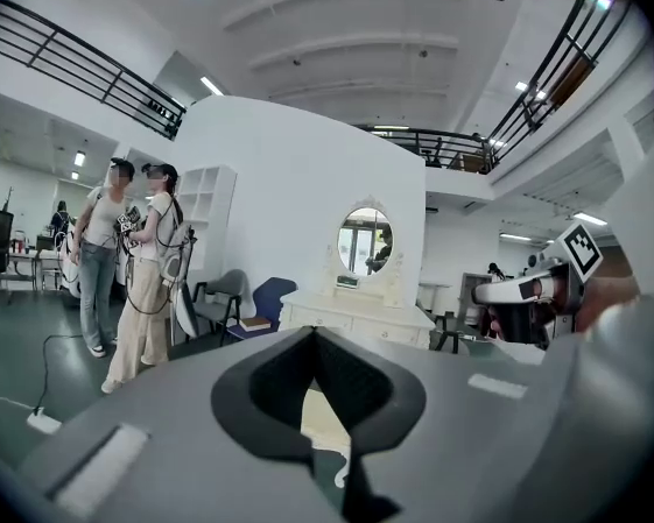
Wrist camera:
(1) depth of the dressing table seen at (356, 313)
In centimetres, please. Reply in plain English.
Solution: 102 cm.
(2) depth of the spot at (308, 120)
In centimetres, please. Reply in plain English.
Solution: 148 cm.
(3) depth of the spot at (286, 99)
In centimetres, please. Reply in plain English.
Solution: 376 cm.
